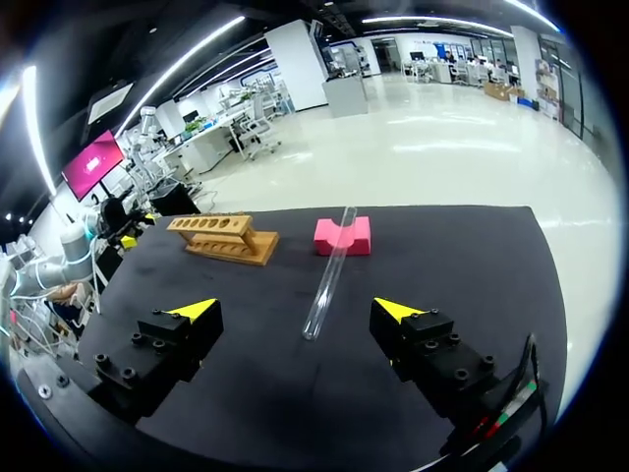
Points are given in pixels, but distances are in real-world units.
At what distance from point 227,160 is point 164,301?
12.367 ft

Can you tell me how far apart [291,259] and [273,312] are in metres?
0.095

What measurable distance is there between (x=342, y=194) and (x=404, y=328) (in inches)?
69.57

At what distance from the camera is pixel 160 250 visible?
0.509 metres

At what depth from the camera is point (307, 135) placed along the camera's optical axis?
10.474 feet

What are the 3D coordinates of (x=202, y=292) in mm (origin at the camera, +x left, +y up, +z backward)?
(183, -118, -342)

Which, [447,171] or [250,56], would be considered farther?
[250,56]

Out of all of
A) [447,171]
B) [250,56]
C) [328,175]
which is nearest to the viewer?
[447,171]

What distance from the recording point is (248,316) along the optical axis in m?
0.281

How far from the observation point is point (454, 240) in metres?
0.255

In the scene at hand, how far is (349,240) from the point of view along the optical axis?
29.6 centimetres

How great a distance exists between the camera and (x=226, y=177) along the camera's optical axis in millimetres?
2959

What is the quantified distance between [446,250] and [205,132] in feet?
12.491

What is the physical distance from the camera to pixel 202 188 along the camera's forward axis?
2.995 m

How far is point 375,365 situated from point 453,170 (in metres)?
2.043

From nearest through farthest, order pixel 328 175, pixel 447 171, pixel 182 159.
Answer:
pixel 447 171 < pixel 328 175 < pixel 182 159

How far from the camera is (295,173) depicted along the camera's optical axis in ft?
7.580

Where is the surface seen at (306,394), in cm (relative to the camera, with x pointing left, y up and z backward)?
(-0.5, -18.7, -17.9)

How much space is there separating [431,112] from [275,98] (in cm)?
374.1

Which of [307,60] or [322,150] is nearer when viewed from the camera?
[322,150]

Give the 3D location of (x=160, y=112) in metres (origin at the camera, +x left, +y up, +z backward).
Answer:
(4.328, 3.578, -4.528)

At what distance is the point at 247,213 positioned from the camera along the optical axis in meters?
0.471

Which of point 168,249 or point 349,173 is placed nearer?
point 168,249
